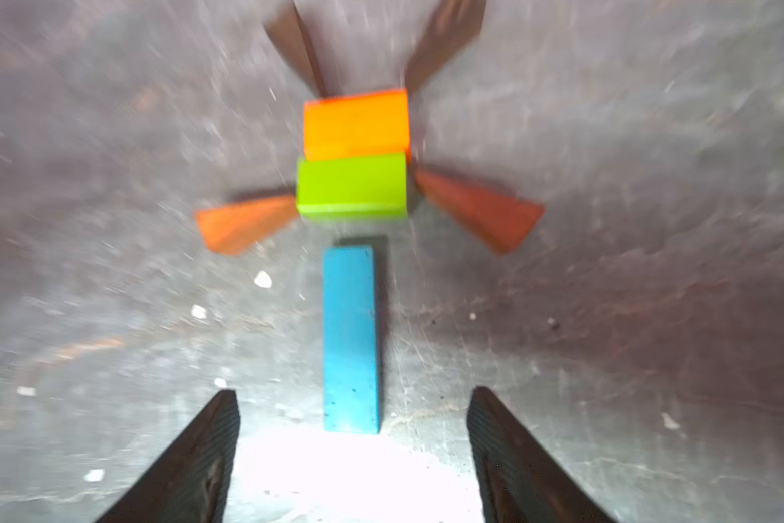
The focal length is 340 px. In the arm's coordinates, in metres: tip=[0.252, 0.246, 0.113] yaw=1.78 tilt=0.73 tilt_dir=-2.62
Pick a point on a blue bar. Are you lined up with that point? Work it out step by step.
Blue bar: at (352, 414)
Spot straight below the gripper: (397, 356)
Gap right in the image ≈ -0.022 m
Gap up in the image ≈ -0.026 m
Image right, in the arm's axes = (cos(yaw), sin(yaw)) = (cos(1.78), sin(1.78)) = (-0.208, 0.978)
Image up, in the arm's axes = (-sin(yaw), cos(yaw)) = (-0.978, -0.208)
Move = gap right × image right + gap up × image up = -0.022 × (-0.208, 0.978) + (-0.026) × (-0.978, -0.208) = (0.030, -0.016) m
Target = tip + move = (0.252, 0.246) + (0.030, -0.016) = (0.282, 0.230) m
Distance to move = √(0.030² + (-0.016)²) = 0.034 m
Lined up (within 0.02 m)? 0.034 ≥ 0.02, so no
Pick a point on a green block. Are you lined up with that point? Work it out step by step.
Green block: at (355, 187)
Spot straight below the gripper: (397, 356)
Gap right in the image ≈ -0.017 m
Gap up in the image ≈ 0.084 m
Image right, in the arm's axes = (cos(yaw), sin(yaw)) = (cos(1.78), sin(1.78)) = (-0.208, 0.978)
Image up, in the arm's axes = (-sin(yaw), cos(yaw)) = (-0.978, -0.208)
Move = gap right × image right + gap up × image up = -0.017 × (-0.208, 0.978) + 0.084 × (-0.978, -0.208) = (-0.079, -0.034) m
Target = tip + move = (0.252, 0.246) + (-0.079, -0.034) = (0.173, 0.212) m
Distance to move = √((-0.079)² + (-0.034)²) = 0.086 m
Lined up (within 0.02 m)? 0.086 ≥ 0.02, so no
